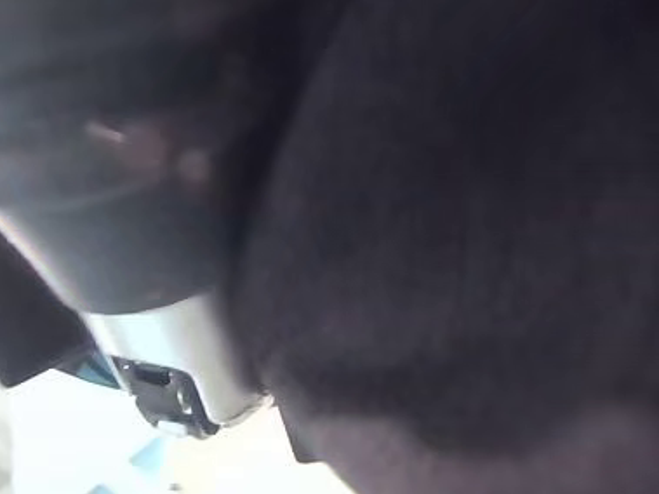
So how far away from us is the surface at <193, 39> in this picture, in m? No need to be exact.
0.05 meters

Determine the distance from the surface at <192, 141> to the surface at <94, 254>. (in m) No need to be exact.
0.02 meters

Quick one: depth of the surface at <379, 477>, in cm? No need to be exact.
7 centimeters

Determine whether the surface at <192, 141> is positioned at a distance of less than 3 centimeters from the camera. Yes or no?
no

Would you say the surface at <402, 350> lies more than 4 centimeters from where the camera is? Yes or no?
yes

